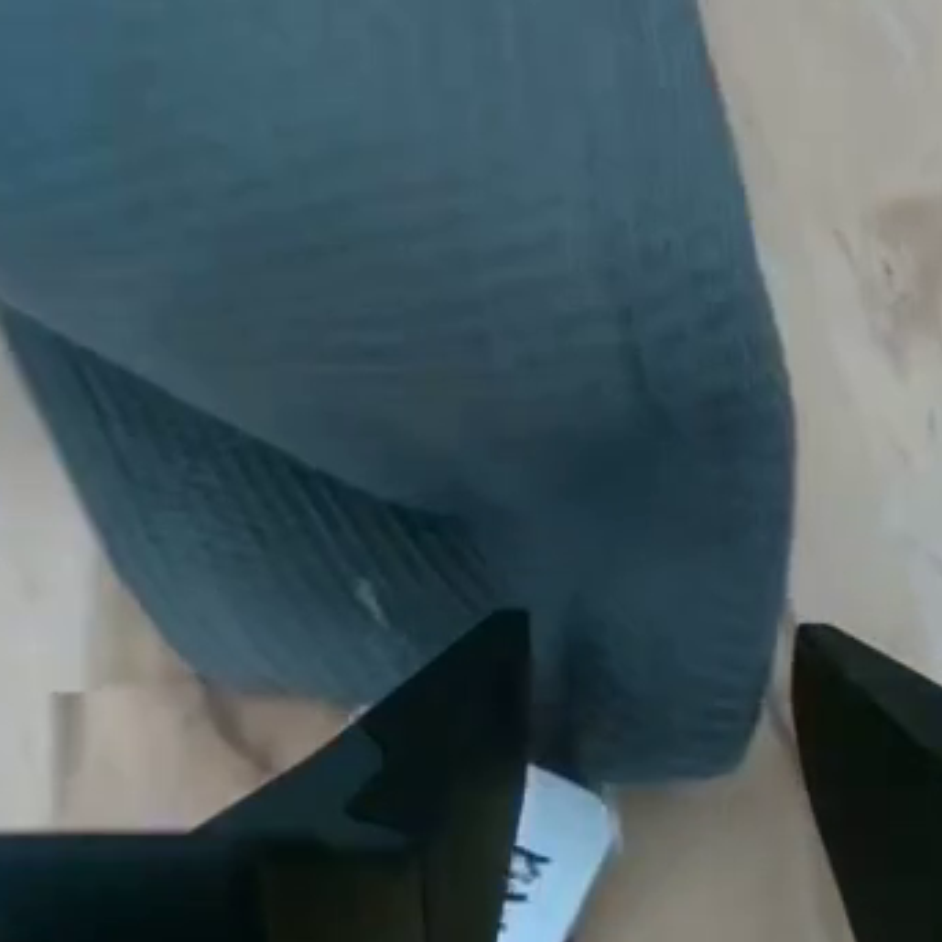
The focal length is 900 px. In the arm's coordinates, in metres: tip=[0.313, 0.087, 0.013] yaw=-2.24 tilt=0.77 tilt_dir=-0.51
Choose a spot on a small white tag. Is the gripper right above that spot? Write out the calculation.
Small white tag: pixel (564, 847)
Where the gripper would land: (677, 672)
Gap right in the picture ≈ -0.016 m
Gap up in the picture ≈ -0.022 m
Picture right, in the arm's axes = (cos(yaw), sin(yaw)) = (cos(-2.24), sin(-2.24)) = (-0.620, -0.784)
Picture up, in the arm's axes = (-sin(yaw), cos(yaw)) = (0.784, -0.620)
Move = gap right × picture right + gap up × picture up = -0.016 × (-0.620, -0.784) + (-0.022) × (0.784, -0.620) = (-0.007, 0.026) m
New position = tip + move = (0.313, 0.087) + (-0.007, 0.026) = (0.306, 0.113) m
Distance to move = √((-0.007)² + 0.026²) = 0.027 m
Lined up (within 0.02 m)? 0.027 ≥ 0.02, so no
